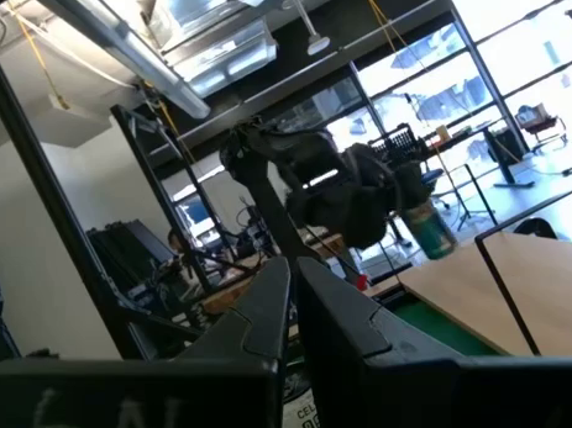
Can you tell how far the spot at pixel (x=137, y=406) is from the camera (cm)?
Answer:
approx. 3.3 cm
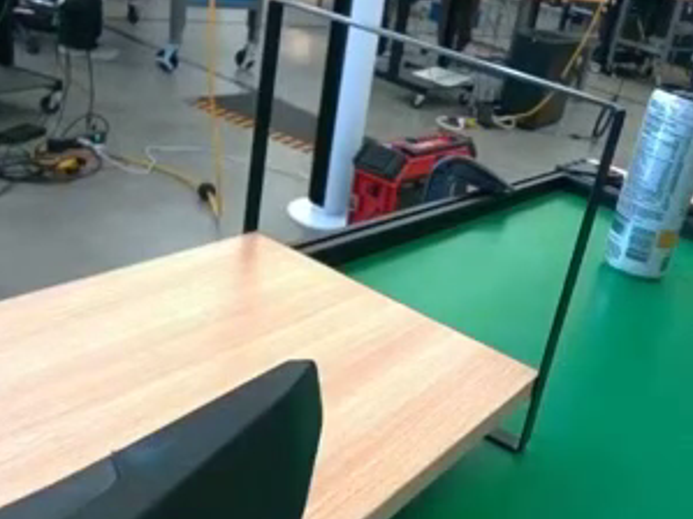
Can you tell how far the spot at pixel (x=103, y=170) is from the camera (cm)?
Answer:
approx. 299.4 cm
